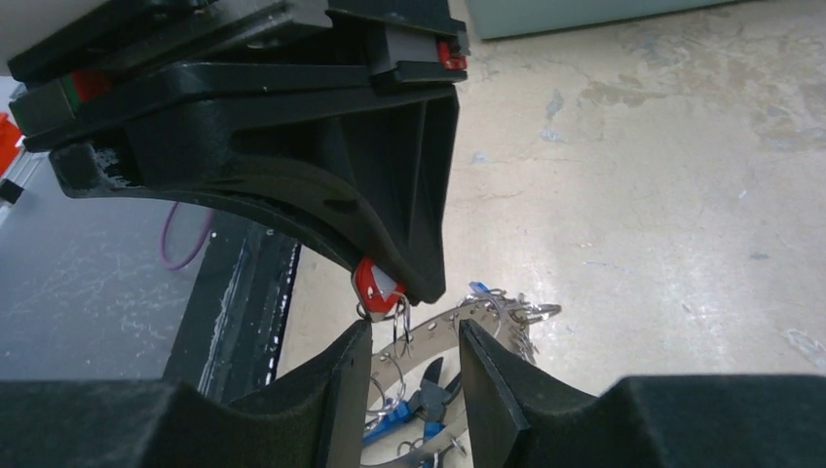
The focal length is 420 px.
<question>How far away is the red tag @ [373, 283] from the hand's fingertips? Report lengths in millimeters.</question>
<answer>20 millimeters</answer>
